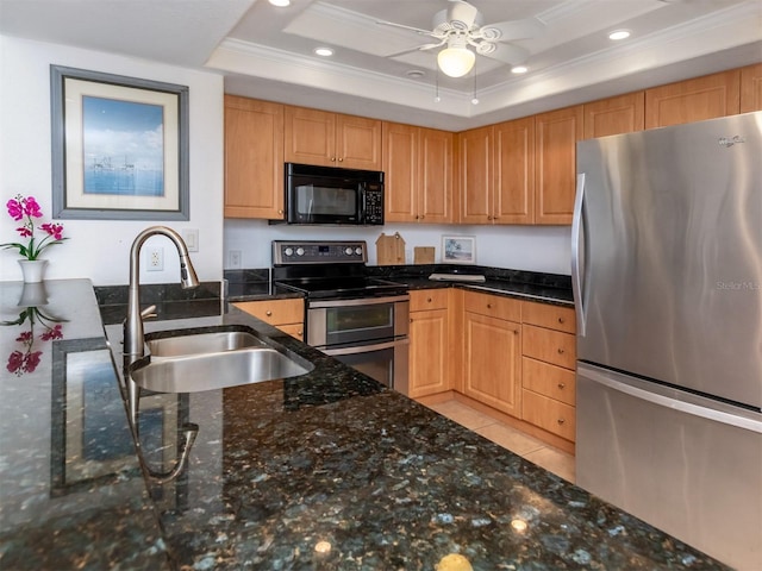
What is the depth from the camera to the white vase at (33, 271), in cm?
213.3
